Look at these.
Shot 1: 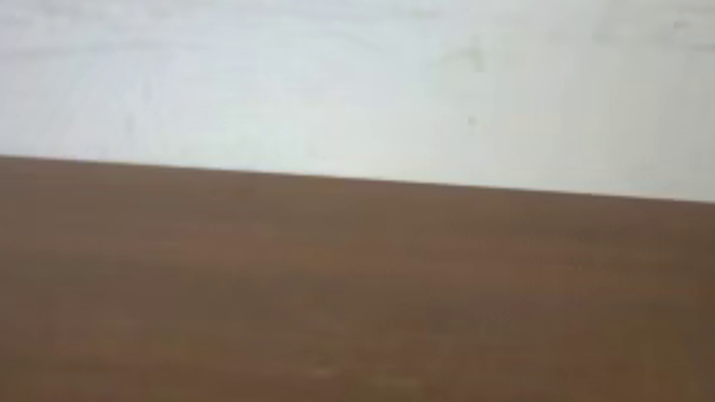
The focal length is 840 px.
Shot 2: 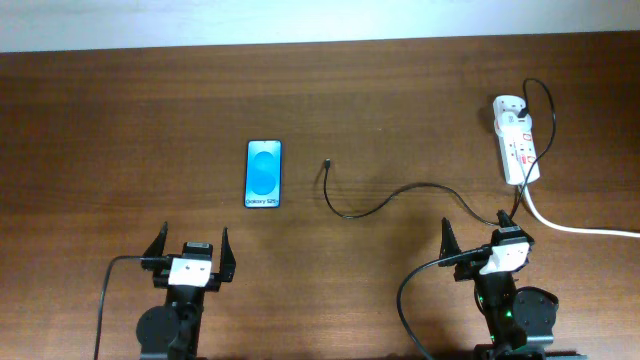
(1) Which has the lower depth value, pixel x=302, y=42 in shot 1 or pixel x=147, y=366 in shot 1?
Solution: pixel x=147, y=366 in shot 1
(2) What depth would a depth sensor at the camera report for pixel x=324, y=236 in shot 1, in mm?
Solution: 568
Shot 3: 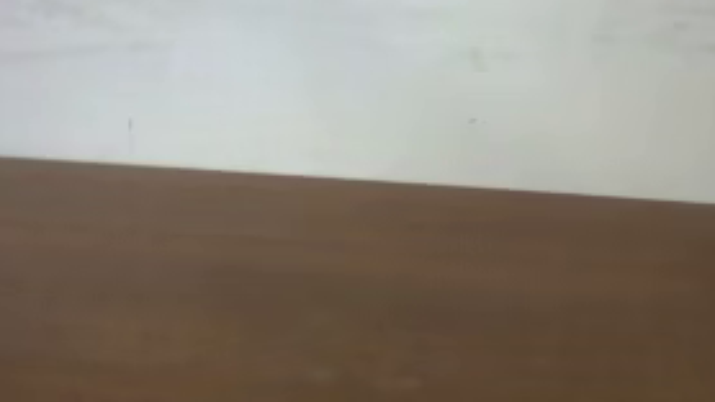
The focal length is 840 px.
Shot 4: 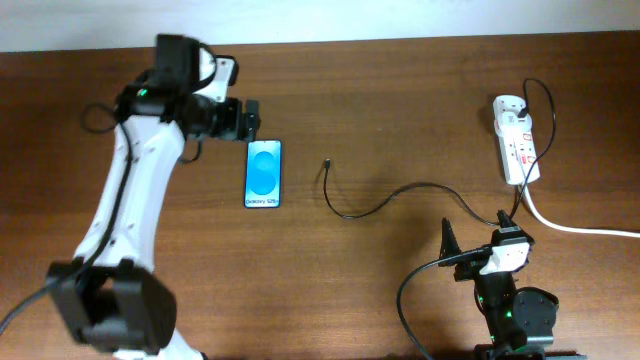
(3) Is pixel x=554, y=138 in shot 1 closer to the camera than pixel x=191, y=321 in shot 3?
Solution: nope
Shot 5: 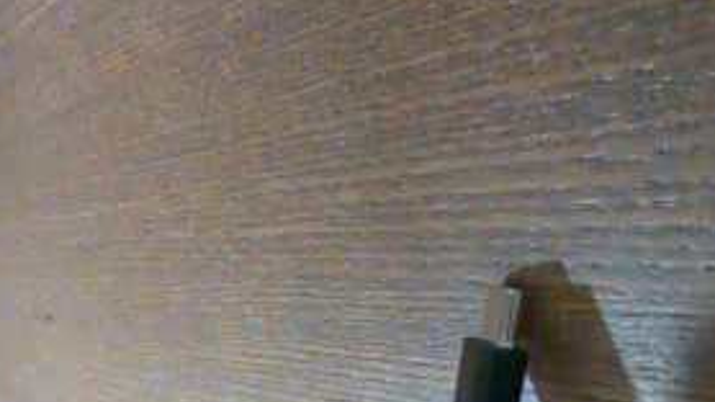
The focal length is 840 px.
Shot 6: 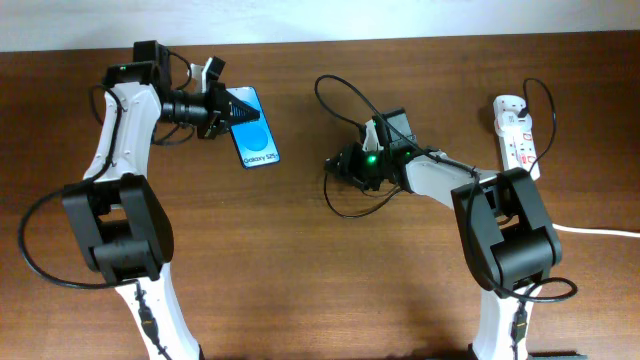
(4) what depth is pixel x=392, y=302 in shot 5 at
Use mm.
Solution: 130
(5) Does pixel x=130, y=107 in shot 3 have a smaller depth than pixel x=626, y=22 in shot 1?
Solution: nope
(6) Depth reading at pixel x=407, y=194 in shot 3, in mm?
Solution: 628
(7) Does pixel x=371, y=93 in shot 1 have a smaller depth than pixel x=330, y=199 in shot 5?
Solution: nope
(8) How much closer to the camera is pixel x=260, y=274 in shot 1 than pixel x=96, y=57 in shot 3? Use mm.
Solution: 152
